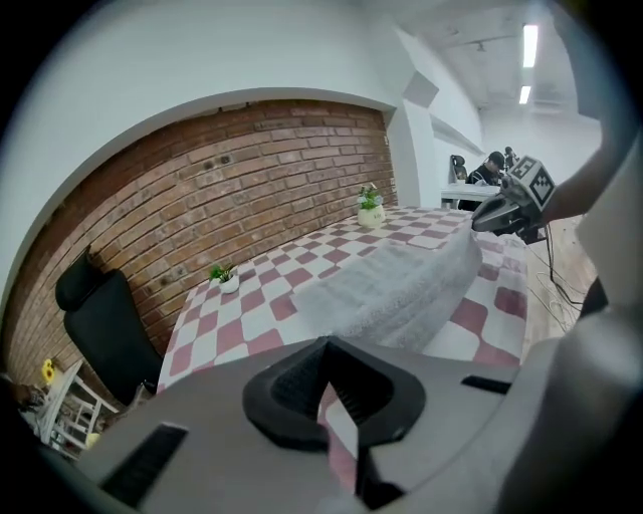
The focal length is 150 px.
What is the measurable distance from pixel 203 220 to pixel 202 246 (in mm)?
111

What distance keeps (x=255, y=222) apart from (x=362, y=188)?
51.1 cm

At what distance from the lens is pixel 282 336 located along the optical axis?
0.815ft

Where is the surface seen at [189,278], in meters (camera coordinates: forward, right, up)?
(0.536, -0.596, -0.080)

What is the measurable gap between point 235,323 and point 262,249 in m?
0.442

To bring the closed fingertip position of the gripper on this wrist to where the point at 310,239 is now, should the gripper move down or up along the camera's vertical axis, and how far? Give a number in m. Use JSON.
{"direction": "up", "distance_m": 0.151}

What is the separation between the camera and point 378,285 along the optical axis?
29.3cm

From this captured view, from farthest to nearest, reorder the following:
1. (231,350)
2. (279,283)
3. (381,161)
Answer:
1. (381,161)
2. (279,283)
3. (231,350)

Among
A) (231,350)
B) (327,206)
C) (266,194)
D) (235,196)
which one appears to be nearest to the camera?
(231,350)

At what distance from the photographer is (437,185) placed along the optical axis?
1028mm

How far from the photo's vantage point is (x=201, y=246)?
1.772ft

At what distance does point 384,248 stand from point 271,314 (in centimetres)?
34.0

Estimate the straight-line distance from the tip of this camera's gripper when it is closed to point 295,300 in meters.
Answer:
0.234

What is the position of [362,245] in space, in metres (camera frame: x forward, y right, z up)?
(0.495, 0.125, 0.050)

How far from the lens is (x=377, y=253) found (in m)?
0.398

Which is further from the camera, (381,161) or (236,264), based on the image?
(381,161)

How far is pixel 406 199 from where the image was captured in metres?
1.031

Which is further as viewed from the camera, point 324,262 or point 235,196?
point 235,196

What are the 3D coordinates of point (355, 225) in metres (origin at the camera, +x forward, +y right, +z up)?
(0.720, 0.149, 0.172)

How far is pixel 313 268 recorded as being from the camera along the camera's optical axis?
1.446ft

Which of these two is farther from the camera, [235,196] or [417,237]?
[235,196]

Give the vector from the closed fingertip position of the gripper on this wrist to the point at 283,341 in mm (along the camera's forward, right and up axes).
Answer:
(128, -78, -87)

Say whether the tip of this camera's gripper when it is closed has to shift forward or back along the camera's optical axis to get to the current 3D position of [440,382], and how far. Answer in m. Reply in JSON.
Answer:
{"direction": "back", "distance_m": 0.069}

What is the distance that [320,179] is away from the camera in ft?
2.441

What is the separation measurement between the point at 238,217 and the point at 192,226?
20.1 cm

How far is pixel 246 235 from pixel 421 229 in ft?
2.355

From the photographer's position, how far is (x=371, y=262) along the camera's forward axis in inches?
14.56
